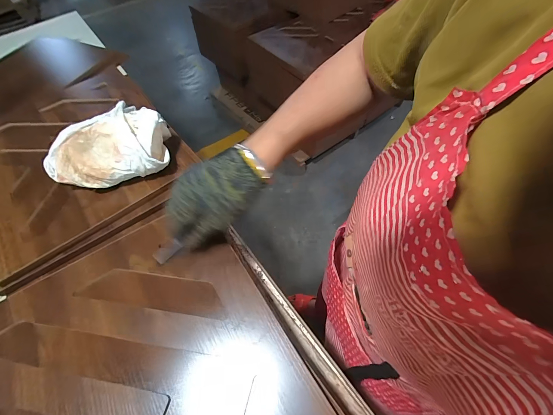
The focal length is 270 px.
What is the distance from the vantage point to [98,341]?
310 millimetres

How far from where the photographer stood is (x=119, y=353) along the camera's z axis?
0.990ft

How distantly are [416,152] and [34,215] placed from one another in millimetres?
547

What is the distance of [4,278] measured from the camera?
1.248 feet

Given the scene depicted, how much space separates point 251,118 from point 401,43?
67.99 inches

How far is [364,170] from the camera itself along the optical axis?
1666mm

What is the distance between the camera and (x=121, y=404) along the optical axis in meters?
0.28

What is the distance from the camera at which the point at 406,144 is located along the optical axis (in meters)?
0.21

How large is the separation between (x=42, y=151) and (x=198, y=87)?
2.15 meters

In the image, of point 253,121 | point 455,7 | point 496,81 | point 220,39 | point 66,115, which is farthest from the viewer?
point 253,121

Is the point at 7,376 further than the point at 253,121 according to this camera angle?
No

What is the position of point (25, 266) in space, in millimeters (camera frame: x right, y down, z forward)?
(-354, 83, 385)

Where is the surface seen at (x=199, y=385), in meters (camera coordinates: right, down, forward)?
(-0.079, 0.184, 0.282)

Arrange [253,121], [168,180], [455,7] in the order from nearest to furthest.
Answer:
[455,7], [168,180], [253,121]

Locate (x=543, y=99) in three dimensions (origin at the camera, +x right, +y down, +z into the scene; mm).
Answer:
(138, -56, 141)

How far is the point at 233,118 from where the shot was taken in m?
2.02

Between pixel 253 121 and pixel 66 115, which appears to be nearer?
pixel 66 115

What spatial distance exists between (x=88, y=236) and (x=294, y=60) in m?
1.10

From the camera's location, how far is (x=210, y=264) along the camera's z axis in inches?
13.83

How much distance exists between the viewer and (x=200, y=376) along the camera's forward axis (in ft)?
0.94

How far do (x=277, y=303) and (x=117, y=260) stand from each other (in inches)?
8.94

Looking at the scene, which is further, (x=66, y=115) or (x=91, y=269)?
(x=66, y=115)

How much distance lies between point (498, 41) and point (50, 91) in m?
1.38
